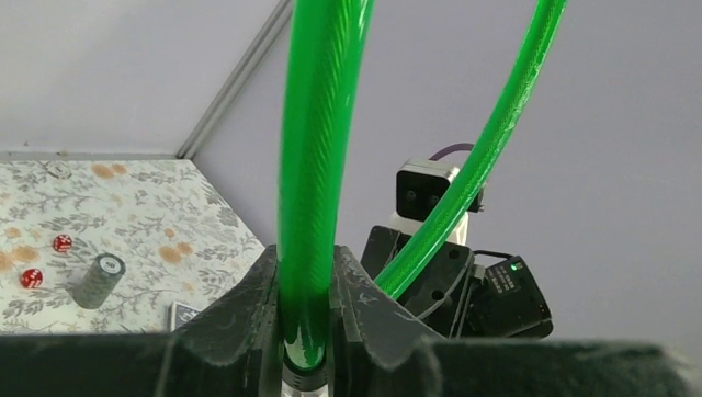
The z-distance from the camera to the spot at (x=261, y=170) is 999 millimeters.
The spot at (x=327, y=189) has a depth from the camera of 91 millimeters.
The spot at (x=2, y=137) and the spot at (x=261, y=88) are 478 millimeters apart.
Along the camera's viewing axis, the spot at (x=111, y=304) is 611 millimeters out.
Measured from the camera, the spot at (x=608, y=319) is 762 millimeters away.
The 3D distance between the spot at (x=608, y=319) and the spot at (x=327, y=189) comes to 806 millimeters.
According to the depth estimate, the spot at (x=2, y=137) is 679 millimeters from the camera.
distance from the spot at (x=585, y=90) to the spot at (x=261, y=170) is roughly 615 millimeters
